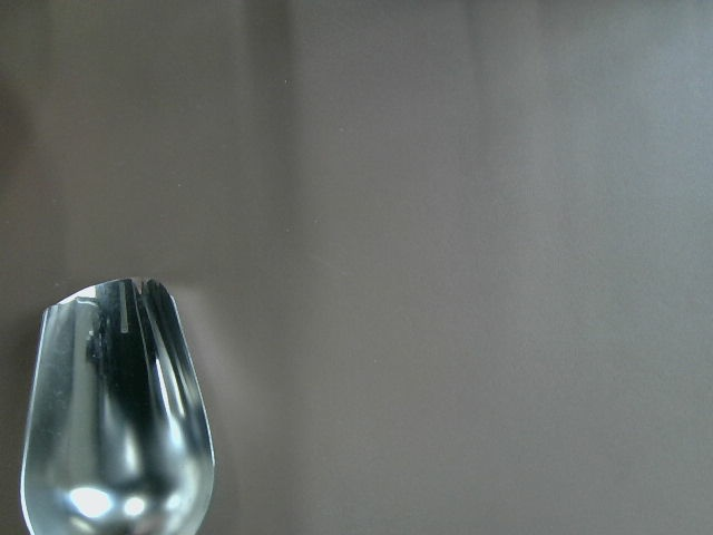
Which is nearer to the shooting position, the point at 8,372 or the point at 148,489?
the point at 148,489

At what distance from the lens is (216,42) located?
0.947ft

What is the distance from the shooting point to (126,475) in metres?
0.262

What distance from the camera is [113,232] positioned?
0.950 ft

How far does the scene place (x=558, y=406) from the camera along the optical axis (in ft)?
0.954

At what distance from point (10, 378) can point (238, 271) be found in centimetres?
14.2

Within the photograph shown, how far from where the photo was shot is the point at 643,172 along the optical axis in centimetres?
28.9

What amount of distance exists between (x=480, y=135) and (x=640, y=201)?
97 mm

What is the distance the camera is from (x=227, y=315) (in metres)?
0.290

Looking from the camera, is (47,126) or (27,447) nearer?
(27,447)

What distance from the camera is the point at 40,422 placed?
25.9 centimetres

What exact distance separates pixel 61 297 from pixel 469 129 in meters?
0.247

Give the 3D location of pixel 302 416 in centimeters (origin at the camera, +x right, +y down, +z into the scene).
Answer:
(-3.1, 8.5, 29.1)

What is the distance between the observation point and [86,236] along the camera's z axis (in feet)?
0.950

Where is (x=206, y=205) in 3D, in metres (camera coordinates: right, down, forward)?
(-0.085, -0.034, 0.290)

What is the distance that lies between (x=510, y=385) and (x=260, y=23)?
0.811ft

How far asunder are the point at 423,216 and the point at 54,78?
0.729ft

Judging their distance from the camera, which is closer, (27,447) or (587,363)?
(27,447)

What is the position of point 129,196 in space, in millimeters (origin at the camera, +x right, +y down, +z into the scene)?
(-128, -39, 289)

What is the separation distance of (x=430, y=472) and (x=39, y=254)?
0.827ft

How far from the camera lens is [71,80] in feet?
0.948
